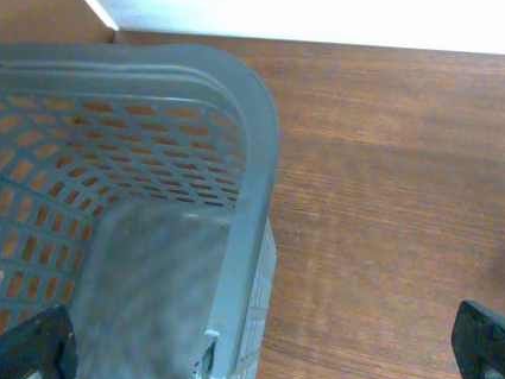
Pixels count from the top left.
**Question:** Left or right: where is the basket at (81, 156) relative to the jaws?
**Answer:** The basket at (81, 156)? left.

**Question:** If the hand keeps moving straight where it points, how far until the fingertips are level with the basket at (81, 156)? (in millimetres)
**Answer:** 298 mm or so.

